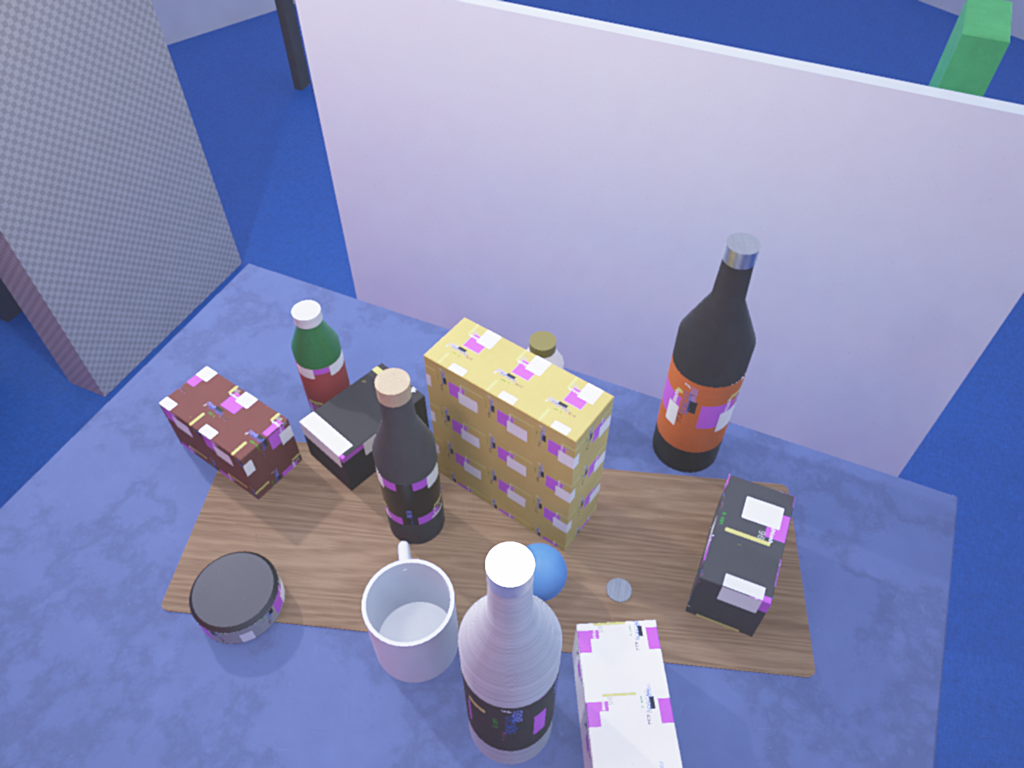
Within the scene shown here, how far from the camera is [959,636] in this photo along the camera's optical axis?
5.189 feet

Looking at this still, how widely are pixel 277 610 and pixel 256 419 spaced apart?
0.203m

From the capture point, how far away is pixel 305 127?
9.231ft

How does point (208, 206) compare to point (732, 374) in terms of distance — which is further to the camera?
point (208, 206)

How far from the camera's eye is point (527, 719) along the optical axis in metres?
0.595

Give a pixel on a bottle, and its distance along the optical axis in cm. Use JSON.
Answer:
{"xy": [510, 660], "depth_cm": 52.8}

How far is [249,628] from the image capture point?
733 millimetres

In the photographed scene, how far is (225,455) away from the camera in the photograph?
81.9 cm

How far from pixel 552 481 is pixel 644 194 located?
47.9 cm

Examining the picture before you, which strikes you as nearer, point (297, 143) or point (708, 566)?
point (708, 566)

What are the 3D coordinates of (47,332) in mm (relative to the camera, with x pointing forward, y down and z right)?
(1848, -123, -1109)

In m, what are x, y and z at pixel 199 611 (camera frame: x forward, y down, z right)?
(0.735, 0.216, -0.297)

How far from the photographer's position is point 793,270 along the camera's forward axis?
1.022 metres

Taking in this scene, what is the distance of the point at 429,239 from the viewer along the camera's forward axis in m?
1.270

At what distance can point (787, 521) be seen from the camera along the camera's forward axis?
0.753m

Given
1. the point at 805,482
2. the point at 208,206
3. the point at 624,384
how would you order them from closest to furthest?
the point at 805,482
the point at 624,384
the point at 208,206

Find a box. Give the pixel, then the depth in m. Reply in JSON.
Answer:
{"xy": [232, 431], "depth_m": 0.821}

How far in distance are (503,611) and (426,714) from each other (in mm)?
275

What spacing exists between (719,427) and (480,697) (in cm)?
39.8
